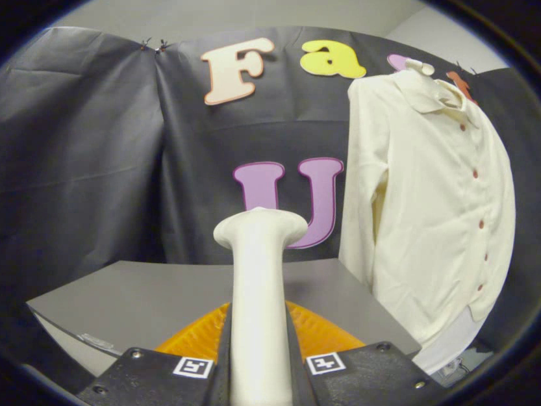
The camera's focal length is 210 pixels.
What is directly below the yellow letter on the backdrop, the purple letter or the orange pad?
The purple letter is directly below the yellow letter.
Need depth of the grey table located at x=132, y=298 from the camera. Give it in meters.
0.229 m from the camera.
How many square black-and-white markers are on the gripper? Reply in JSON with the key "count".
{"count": 2}
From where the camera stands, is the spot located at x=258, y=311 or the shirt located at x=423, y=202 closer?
The closer one is the spot located at x=258, y=311.
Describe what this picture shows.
A gripper holds a white T-shaped object in front of a grey surface, with a garment hanging on the right and colourful letters on a black backdrop.
